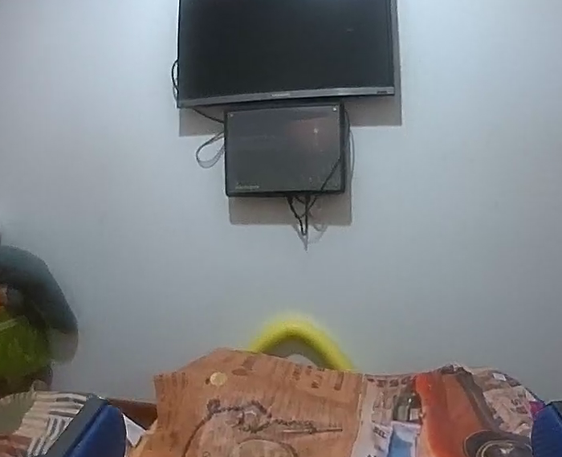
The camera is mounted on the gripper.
Which of pixel [556, 384] or pixel [15, 145] is the shorter distance from the camera? Reply in plain English. The closer one is pixel [556, 384].
Which of pixel [127, 303] or pixel [502, 17] is the shorter distance from the camera? Reply in plain English. The closer one is pixel [502, 17].
Which of pixel [11, 146] or pixel [404, 30] is the shorter distance from the camera? Reply in plain English. The closer one is pixel [404, 30].
Judging from the image, how far is pixel [11, 146] from pixel [127, 303]? Reply in plain English. 2.8 ft
Estimate the distance from the camera to pixel [278, 227]. Reply in plain English. About 5.5 ft from the camera.
What is the Euclidean distance between pixel [278, 227] and pixel [502, 17]? Reply in plain English. Just about 3.5 ft.
